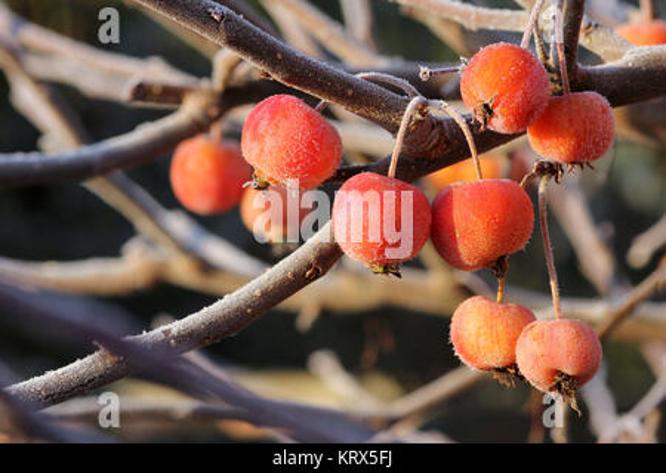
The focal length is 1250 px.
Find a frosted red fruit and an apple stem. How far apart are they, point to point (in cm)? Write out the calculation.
Frosted red fruit: pixel (481, 222), depth ≈ 28.3 cm
Apple stem: pixel (548, 246), depth ≈ 30.8 cm
Difference in the image plane ≈ 2.0 cm
Depth difference = 30.8 - 28.3 = 2.5 cm
Total distance = √(difference in the image plane² + depth difference²) = √(2.0² + 2.5²) = 3.2 cm
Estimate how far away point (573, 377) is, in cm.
30.1
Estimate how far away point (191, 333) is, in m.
0.29
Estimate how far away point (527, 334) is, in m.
0.30
